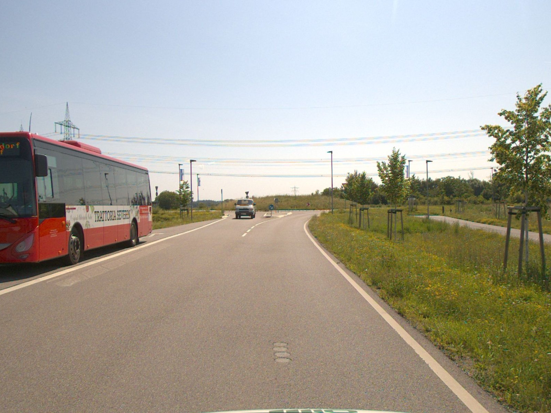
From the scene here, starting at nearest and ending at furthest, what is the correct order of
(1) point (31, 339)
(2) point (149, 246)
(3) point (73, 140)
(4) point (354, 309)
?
(1) point (31, 339)
(4) point (354, 309)
(3) point (73, 140)
(2) point (149, 246)

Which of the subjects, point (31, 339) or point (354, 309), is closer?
point (31, 339)

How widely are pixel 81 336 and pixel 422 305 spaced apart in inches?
186

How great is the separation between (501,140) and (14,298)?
405 inches

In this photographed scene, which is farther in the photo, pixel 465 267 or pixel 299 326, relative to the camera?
pixel 465 267

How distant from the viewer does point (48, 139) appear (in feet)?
42.4

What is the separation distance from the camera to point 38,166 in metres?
12.1

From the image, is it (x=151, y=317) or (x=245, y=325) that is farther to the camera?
(x=151, y=317)

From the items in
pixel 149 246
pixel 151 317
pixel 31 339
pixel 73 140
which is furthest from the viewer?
pixel 149 246

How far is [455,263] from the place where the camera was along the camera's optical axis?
41.7ft

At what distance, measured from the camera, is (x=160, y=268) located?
12.9 metres

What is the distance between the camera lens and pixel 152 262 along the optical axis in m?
14.5

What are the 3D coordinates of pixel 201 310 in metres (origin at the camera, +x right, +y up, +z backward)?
(-1.04, -1.41, -7.89)

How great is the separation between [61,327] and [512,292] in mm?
6341

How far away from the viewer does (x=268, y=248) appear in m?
19.0

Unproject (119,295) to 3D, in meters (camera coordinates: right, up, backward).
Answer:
(-2.58, -1.41, -9.26)

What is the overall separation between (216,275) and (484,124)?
6.78 meters

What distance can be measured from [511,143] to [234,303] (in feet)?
21.4

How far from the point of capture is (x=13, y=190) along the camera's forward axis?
46.9 ft

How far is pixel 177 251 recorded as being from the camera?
17699 millimetres

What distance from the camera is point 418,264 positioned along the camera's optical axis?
42.3ft

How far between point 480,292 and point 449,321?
2.19 metres

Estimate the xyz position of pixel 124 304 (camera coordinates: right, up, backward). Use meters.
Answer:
(-2.25, -1.40, -8.35)
